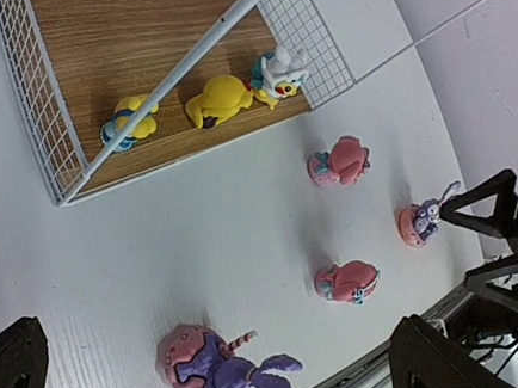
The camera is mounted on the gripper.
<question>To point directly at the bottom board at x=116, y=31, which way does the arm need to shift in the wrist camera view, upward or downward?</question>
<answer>Up</answer>
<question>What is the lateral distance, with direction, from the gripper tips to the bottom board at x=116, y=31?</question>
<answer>9.3 centimetres left</answer>
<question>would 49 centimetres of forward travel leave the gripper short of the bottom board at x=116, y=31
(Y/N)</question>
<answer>N</answer>
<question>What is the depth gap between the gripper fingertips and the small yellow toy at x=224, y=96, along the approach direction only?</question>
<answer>About 24.2 centimetres</answer>
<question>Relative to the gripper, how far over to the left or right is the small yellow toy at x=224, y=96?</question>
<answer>0.4 centimetres right</answer>
